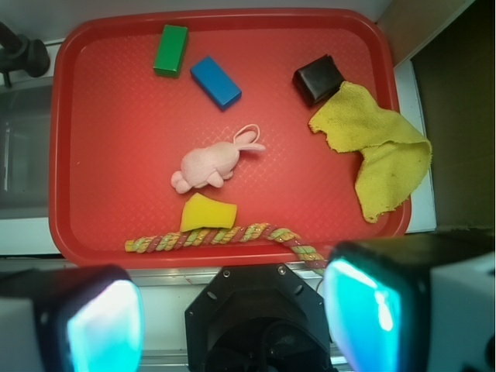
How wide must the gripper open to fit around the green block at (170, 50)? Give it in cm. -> 3.0 centimetres
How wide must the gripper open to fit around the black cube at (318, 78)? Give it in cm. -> 5.0 centimetres
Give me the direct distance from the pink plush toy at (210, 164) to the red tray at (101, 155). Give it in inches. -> 5.3 inches
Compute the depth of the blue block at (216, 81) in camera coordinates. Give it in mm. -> 287 millimetres
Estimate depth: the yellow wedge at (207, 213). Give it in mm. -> 264 millimetres
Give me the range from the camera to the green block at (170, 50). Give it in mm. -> 289 millimetres
